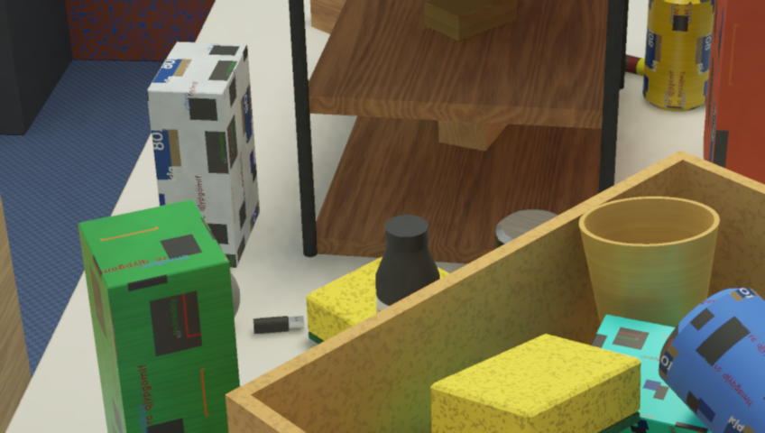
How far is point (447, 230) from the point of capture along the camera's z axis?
132.6 centimetres

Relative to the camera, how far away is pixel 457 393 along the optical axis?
865 millimetres

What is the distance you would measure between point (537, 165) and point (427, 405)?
0.47m

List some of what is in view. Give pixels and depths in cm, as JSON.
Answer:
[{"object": "cup", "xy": [649, 269], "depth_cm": 97.6}]

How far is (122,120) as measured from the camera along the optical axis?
308.7 centimetres

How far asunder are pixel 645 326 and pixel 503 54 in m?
0.40

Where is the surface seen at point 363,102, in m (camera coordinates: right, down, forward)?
(-0.015, -0.089, 1.250)

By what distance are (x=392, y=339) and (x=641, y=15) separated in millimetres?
883

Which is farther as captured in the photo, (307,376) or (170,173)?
(170,173)

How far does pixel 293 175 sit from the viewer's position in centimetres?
144.6

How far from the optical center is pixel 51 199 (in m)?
2.83

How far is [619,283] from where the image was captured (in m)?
0.99

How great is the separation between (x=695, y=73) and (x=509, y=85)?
0.32 metres

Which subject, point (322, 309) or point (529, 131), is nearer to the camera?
point (322, 309)

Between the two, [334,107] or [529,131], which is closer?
[334,107]

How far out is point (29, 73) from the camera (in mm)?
3050

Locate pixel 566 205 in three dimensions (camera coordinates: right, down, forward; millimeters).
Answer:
(156, -10, 1357)

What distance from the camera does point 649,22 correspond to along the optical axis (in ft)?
4.96
